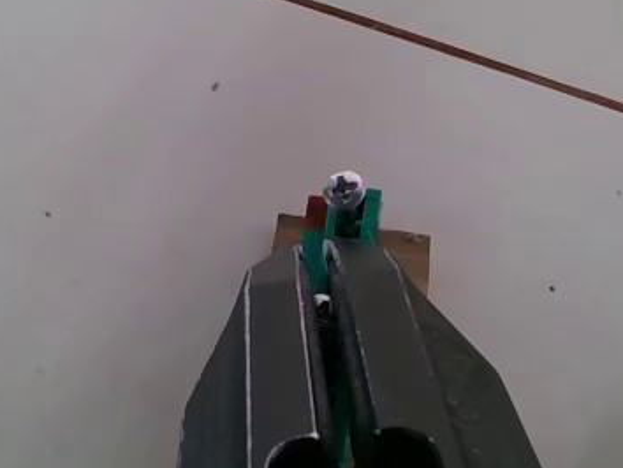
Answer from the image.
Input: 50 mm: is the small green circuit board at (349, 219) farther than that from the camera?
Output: Yes.
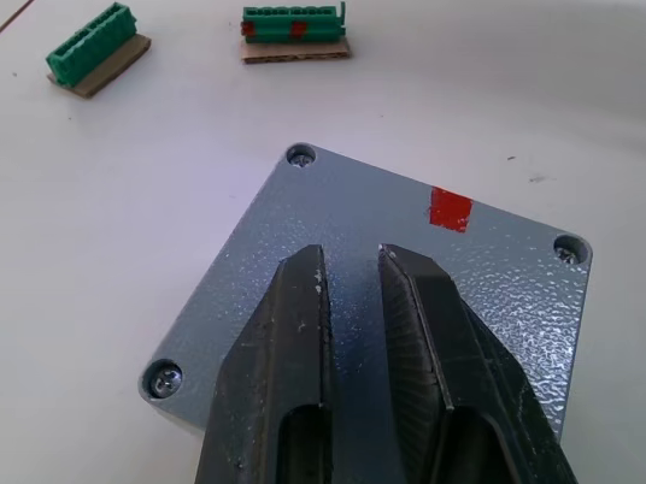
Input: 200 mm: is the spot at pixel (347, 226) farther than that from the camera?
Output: No.
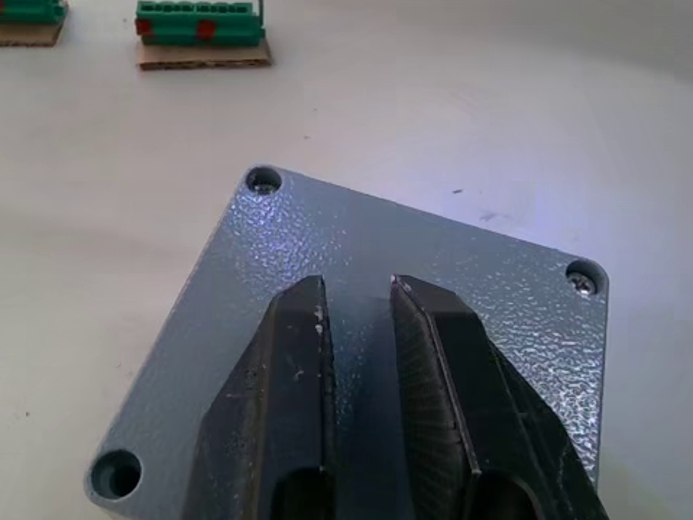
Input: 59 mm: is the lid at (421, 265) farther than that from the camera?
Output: Yes.
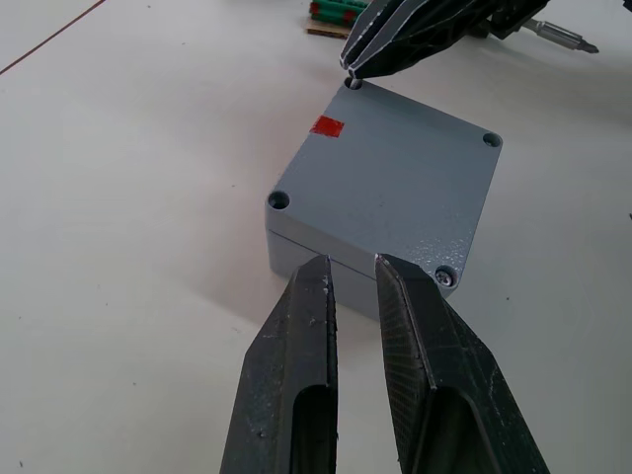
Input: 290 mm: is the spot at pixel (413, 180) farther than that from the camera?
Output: No.
